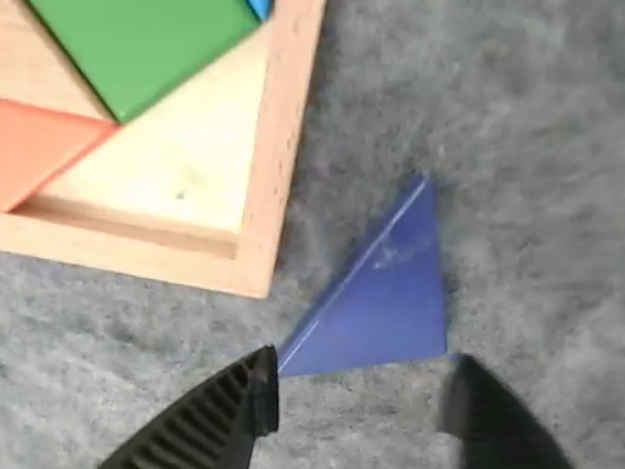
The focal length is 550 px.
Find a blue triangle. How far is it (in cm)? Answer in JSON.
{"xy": [379, 314], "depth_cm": 14.8}
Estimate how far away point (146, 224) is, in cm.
14.1
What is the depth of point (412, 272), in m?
0.142
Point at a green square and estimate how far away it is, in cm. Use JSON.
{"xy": [134, 39], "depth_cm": 12.2}
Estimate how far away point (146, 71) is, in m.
0.125
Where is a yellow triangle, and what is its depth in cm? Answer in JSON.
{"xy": [174, 168], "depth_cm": 13.5}
